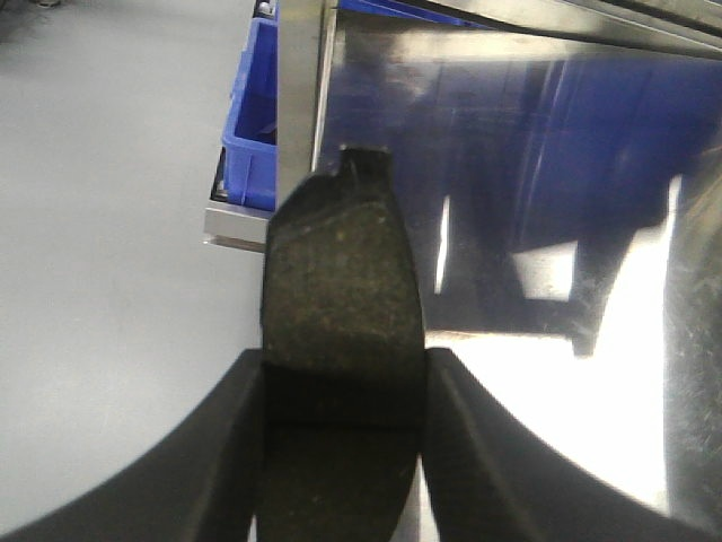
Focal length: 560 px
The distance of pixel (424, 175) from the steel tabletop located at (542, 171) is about 0.106 m.
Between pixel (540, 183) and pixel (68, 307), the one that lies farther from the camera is pixel (68, 307).
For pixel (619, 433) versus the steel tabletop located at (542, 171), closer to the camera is pixel (619, 433).
